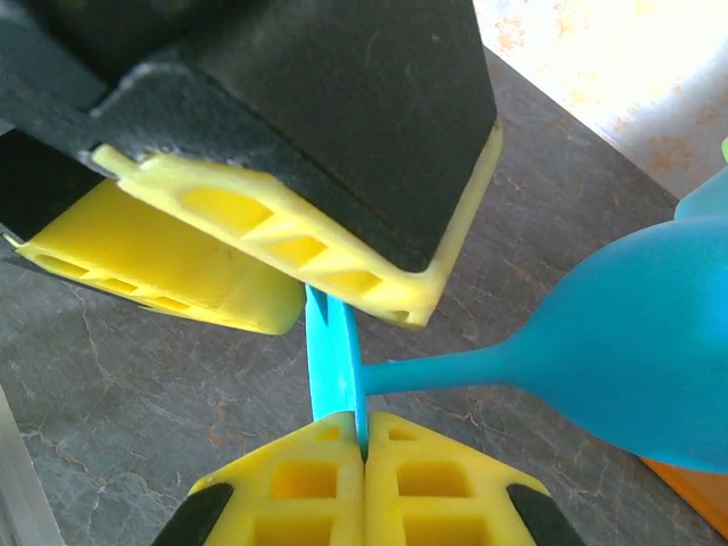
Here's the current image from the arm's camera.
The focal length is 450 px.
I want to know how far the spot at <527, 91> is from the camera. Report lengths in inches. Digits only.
25.4

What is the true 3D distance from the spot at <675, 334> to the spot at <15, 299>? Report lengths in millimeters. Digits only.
365

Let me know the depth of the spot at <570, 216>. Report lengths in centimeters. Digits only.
49.6

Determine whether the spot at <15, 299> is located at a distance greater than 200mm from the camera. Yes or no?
Yes.

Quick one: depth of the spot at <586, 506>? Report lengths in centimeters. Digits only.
30.9

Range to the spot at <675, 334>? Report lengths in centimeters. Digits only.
10.6

